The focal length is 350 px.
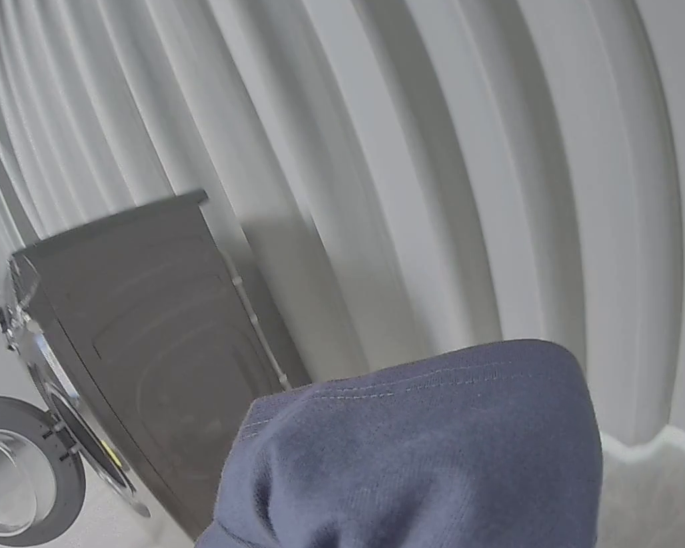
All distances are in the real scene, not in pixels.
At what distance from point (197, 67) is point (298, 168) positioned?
1.336ft

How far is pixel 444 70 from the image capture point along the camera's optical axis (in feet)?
2.028

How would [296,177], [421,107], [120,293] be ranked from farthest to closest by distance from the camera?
1. [296,177]
2. [421,107]
3. [120,293]

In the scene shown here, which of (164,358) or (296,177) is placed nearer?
(164,358)

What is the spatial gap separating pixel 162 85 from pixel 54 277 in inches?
28.15

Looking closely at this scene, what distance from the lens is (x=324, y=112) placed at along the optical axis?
758mm

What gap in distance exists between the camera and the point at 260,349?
76.1 cm

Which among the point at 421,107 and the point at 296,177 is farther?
the point at 296,177

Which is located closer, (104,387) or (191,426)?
(104,387)

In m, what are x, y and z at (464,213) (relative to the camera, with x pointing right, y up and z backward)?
(0.240, 0.128, -0.687)

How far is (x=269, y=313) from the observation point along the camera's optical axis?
914 mm

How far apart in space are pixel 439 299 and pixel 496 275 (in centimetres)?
13.3

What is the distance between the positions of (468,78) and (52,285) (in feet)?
2.483

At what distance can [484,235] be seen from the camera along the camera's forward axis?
0.706 m

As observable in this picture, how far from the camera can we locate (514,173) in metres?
0.577

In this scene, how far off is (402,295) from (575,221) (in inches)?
16.49

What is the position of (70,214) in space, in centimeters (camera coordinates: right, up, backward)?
(-118.7, 32.7, -132.5)

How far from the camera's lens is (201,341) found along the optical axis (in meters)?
0.644

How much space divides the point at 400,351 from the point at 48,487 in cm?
105.4

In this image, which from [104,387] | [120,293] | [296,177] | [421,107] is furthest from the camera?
[296,177]

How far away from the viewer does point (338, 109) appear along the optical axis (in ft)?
2.511

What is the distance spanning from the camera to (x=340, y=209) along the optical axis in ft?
2.583

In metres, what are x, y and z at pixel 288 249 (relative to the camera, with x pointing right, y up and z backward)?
(-0.138, 0.065, -0.910)
